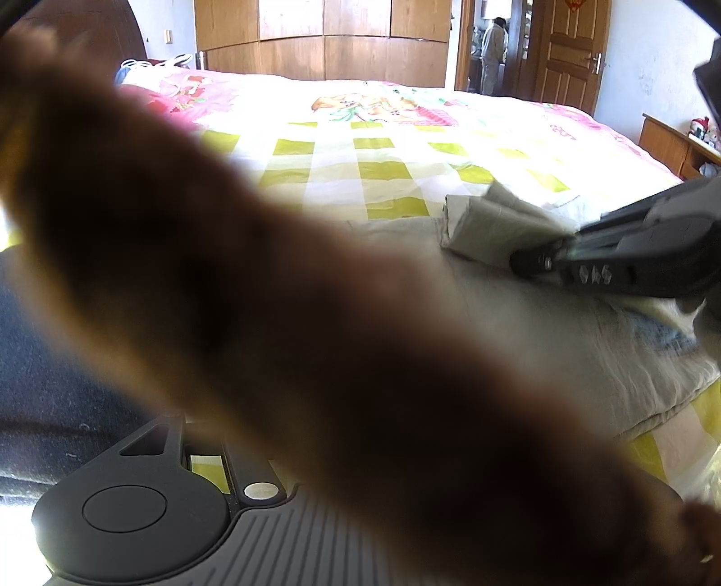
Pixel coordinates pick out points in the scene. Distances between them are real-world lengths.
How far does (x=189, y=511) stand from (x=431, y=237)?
195 mm

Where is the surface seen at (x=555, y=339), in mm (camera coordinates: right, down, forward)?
(102, 15, 155)

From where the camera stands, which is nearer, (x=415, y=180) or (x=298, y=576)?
(x=298, y=576)

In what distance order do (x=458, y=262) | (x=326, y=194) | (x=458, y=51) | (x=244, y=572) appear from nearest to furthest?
(x=244, y=572) < (x=458, y=262) < (x=326, y=194) < (x=458, y=51)

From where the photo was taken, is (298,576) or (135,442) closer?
(298,576)

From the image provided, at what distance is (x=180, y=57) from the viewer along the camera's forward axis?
1046 mm

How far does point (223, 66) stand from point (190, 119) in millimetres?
1732

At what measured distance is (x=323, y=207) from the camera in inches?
11.16

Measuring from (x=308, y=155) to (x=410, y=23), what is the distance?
2.076 m

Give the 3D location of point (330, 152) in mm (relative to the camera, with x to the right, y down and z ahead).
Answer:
(-39, -207, 405)

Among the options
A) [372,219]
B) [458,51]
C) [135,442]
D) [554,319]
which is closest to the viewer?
[135,442]

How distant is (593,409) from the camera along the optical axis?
5.39 inches

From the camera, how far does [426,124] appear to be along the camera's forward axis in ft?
1.816

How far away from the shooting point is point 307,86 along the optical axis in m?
0.853

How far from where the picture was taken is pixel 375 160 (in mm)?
376

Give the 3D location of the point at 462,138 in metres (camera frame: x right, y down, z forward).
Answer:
(0.167, -0.285, 0.487)

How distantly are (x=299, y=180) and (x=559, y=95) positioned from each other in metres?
3.006

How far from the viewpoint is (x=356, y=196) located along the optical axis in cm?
30.0

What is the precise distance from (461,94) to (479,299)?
1050 mm

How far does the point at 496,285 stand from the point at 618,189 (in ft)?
1.534

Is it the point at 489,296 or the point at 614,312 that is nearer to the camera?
the point at 489,296

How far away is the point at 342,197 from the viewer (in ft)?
0.983

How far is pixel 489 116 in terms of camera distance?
0.644m
